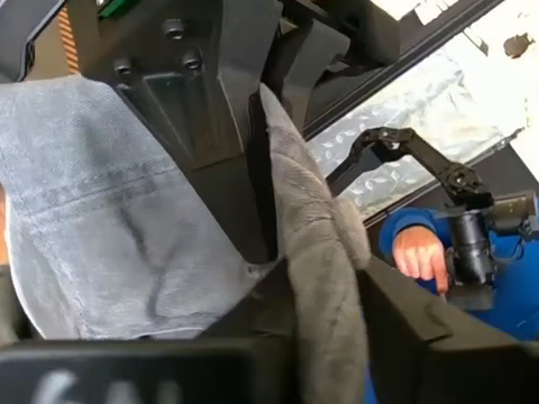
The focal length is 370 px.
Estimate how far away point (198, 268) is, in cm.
14.0
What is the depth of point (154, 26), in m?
0.098
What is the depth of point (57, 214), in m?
0.124
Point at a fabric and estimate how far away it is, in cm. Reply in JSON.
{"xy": [325, 241], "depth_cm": 8.8}
